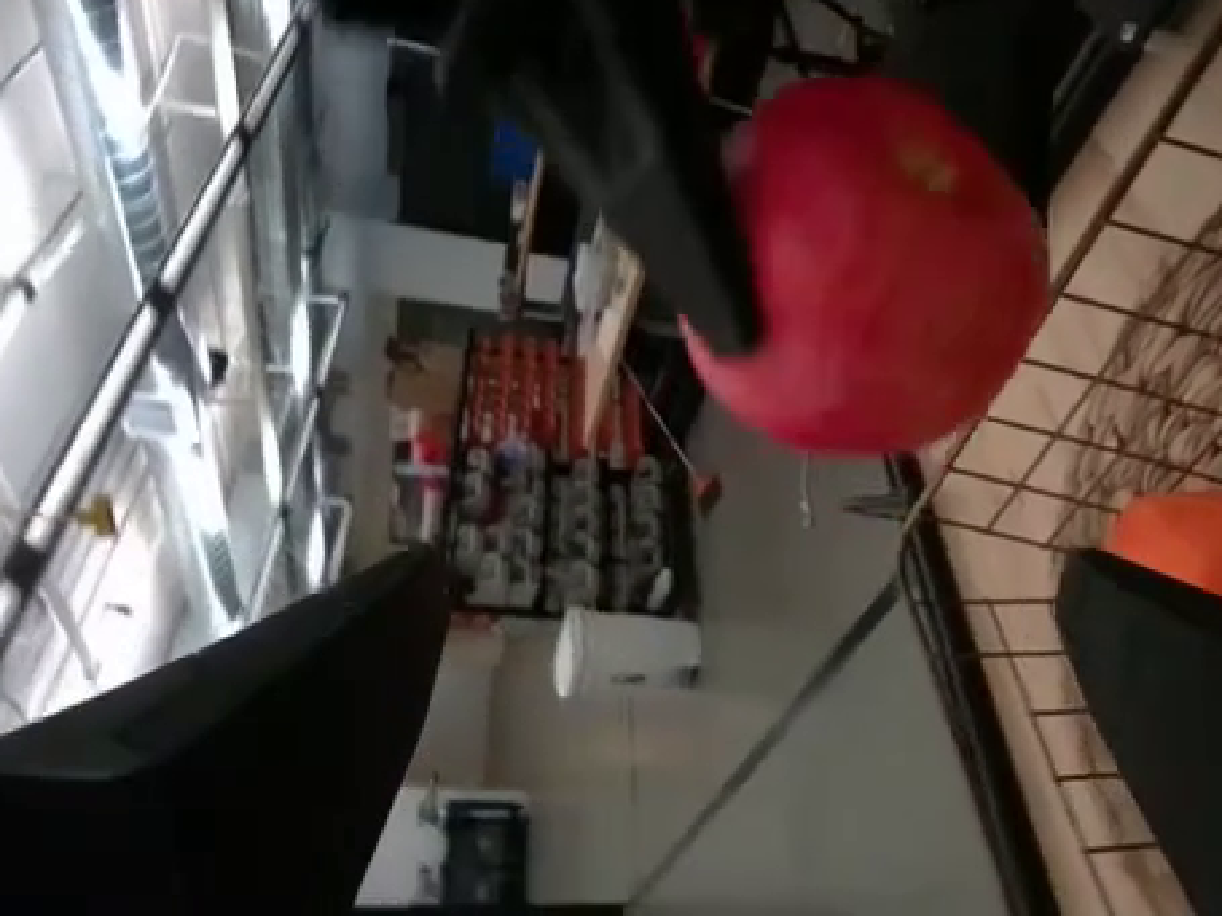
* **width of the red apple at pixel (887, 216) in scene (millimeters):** 59
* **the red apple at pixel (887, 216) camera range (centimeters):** 14.7
